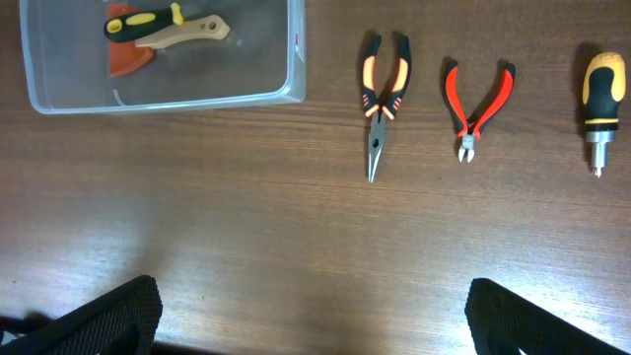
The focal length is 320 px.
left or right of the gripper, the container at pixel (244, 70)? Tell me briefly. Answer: left
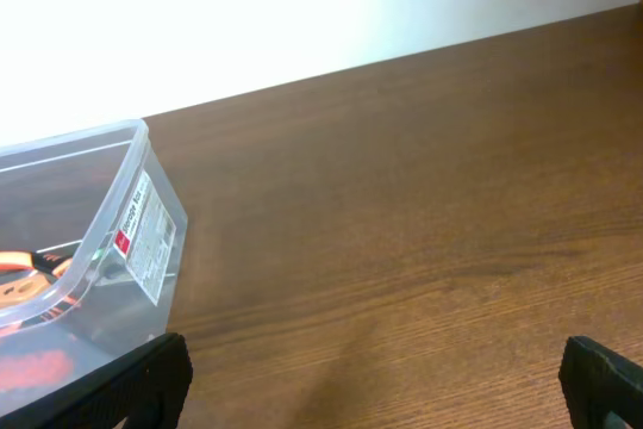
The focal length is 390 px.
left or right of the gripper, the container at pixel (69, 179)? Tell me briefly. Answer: left
